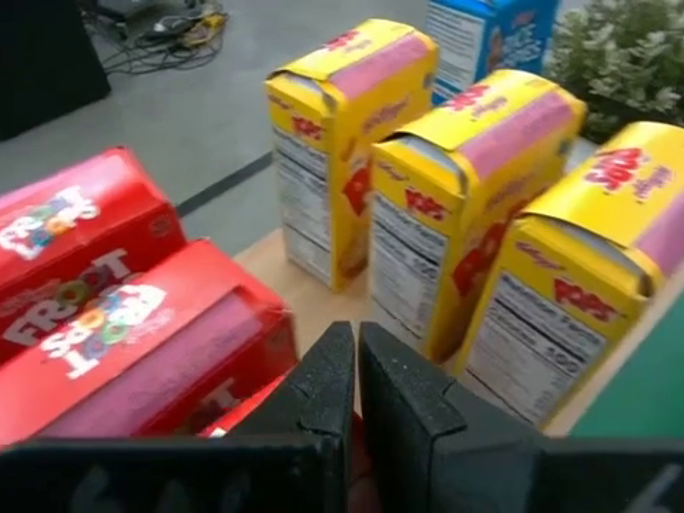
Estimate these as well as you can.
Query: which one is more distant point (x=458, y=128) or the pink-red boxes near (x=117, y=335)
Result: point (x=458, y=128)
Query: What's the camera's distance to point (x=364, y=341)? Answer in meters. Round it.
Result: 0.09 meters
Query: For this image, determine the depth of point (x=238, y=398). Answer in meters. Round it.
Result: 0.12 meters
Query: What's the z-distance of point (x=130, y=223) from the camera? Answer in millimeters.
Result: 142 millimeters
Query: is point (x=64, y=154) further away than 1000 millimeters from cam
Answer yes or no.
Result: yes
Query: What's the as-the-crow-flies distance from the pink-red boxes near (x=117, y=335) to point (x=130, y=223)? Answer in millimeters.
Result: 48 millimeters
